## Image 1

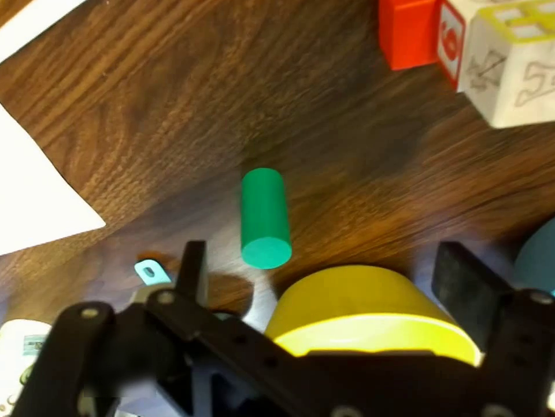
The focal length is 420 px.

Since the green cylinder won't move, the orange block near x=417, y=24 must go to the left in the image to meet it.
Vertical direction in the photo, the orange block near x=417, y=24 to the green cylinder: down.
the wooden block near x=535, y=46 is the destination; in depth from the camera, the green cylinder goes closer
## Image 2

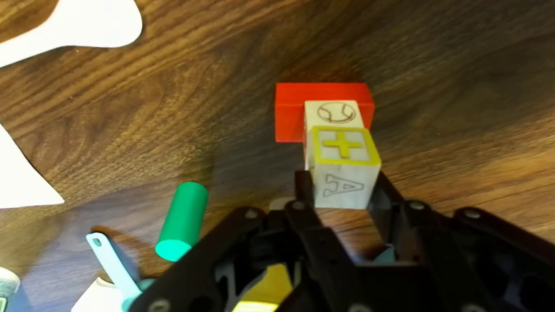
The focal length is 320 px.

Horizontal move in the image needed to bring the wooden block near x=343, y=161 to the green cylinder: left.
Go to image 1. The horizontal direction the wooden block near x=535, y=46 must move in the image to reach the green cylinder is left.
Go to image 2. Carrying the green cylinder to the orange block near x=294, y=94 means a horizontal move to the right in the frame.
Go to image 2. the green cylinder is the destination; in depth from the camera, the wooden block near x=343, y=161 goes farther
